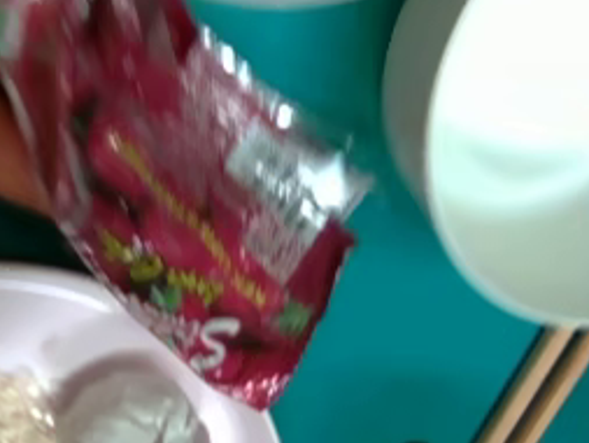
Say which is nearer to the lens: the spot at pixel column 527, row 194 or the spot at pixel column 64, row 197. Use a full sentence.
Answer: Depth-wise, of the spot at pixel column 527, row 194 and the spot at pixel column 64, row 197, the nearer is the spot at pixel column 64, row 197.
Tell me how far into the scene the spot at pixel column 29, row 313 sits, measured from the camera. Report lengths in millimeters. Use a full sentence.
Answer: The spot at pixel column 29, row 313 is at a depth of 206 mm.
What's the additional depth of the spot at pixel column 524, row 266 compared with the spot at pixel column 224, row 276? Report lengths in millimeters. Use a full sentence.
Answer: The spot at pixel column 524, row 266 is more remote from the camera than the spot at pixel column 224, row 276 by 45 mm.
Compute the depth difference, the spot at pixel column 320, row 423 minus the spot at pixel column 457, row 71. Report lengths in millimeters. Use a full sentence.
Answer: How much farther the spot at pixel column 320, row 423 is than the spot at pixel column 457, row 71 from the camera: 39 mm.
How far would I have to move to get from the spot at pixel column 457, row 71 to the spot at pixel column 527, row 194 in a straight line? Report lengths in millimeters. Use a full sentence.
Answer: Measured point to point, the spot at pixel column 457, row 71 and the spot at pixel column 527, row 194 are 48 mm apart.
